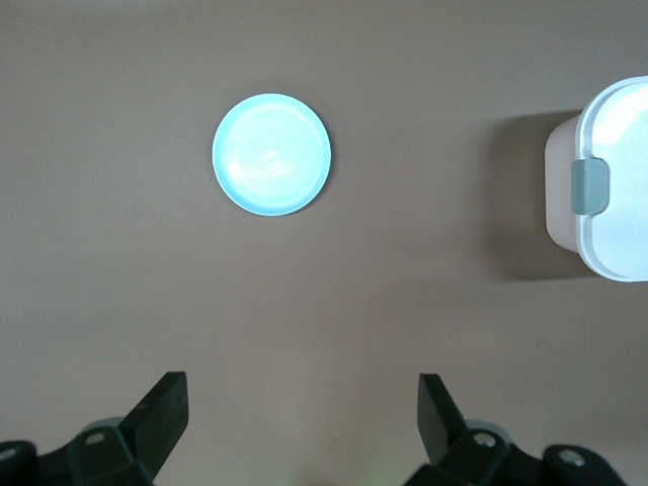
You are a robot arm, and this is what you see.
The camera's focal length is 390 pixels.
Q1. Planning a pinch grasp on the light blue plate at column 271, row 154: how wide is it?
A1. about 7.2 inches

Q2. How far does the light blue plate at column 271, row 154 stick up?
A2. about 0.6 inches

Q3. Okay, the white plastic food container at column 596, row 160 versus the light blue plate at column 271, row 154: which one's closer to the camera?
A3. the white plastic food container

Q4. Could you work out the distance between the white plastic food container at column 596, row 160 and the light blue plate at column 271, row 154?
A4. about 17.1 inches

